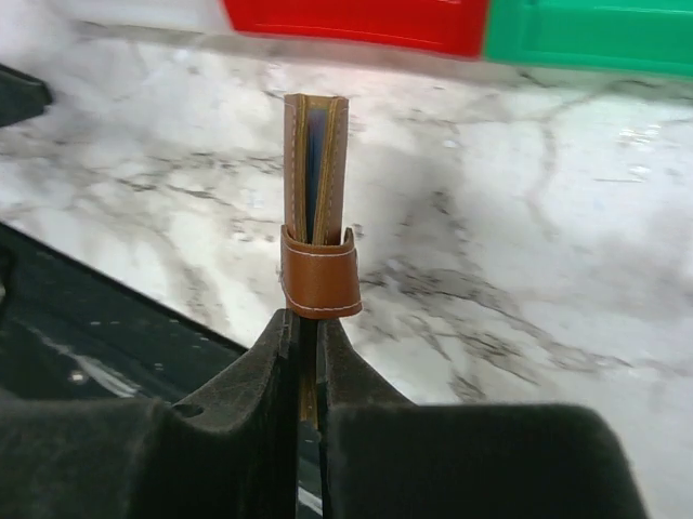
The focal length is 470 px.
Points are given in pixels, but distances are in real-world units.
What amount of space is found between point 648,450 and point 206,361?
0.806ft

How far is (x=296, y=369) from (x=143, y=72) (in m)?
0.250

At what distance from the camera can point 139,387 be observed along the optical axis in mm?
320

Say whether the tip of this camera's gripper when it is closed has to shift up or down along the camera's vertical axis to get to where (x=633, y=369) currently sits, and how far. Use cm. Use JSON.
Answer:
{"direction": "down", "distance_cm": 3.1}

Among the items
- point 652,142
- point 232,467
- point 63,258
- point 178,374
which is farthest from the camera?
point 63,258

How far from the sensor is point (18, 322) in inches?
13.70

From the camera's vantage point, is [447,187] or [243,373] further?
[447,187]

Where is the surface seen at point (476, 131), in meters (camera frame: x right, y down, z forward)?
(0.063, -0.062, 0.229)

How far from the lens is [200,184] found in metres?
0.282

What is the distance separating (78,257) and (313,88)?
0.679 feet

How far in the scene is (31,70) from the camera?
31.4cm

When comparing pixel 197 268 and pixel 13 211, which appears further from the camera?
pixel 13 211

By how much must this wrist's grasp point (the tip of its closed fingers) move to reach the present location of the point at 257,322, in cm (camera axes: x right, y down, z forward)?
(-4.3, 1.9, 13.4)

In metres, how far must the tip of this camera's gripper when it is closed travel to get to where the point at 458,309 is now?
0.117

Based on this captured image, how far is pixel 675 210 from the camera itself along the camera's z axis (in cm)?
20.8

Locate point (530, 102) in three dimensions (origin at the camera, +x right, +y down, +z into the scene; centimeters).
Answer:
(8.5, -7.3, 22.0)

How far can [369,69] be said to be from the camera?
24.1 cm

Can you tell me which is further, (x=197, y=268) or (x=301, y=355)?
(x=197, y=268)

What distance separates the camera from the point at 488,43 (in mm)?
189

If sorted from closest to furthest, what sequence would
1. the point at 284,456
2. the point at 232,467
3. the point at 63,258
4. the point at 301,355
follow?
the point at 232,467 → the point at 284,456 → the point at 301,355 → the point at 63,258

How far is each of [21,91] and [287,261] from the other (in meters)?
0.155

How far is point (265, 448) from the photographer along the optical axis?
0.064 metres

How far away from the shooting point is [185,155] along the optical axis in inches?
11.14

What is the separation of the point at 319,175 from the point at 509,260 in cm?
13.8

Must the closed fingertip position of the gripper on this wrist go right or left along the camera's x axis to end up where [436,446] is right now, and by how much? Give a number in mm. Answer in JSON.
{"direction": "right", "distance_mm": 17}

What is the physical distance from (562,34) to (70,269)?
33.0 centimetres

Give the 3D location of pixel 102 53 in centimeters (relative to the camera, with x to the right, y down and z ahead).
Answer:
(-15.6, -13.2, 29.3)
